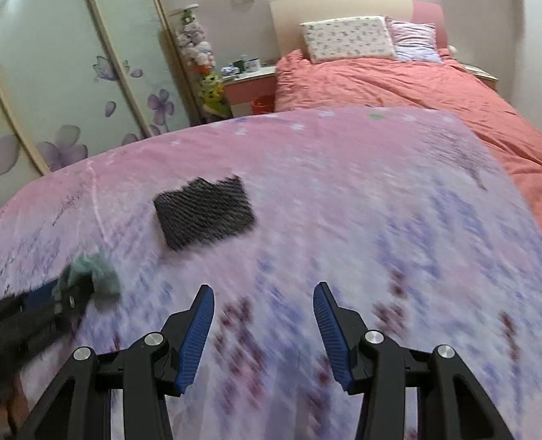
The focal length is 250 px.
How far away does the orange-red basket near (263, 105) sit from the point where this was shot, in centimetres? The depth is 172.6 centimetres.
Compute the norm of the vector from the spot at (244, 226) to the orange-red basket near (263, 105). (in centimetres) Best guess: 174.6 centimetres.
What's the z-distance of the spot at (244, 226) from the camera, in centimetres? Roughly 20.1 centimetres from the viewpoint.
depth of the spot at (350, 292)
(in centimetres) The camera is 14.7 centimetres from the spot at (350, 292).
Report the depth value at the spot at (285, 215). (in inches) About 8.0 inches from the camera.
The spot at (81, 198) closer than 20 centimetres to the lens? No
